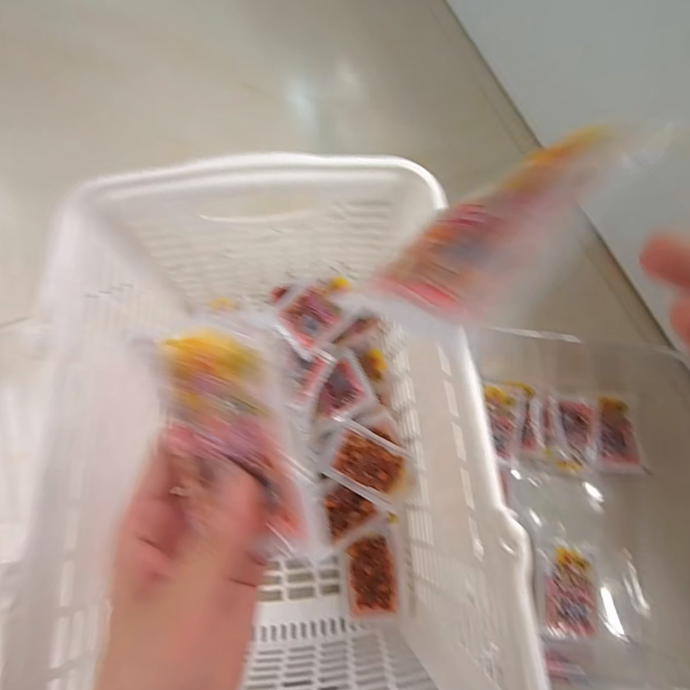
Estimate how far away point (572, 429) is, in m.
0.491
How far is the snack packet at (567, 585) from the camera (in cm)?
45.0
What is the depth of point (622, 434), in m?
0.495
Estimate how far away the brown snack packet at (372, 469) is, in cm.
44.2
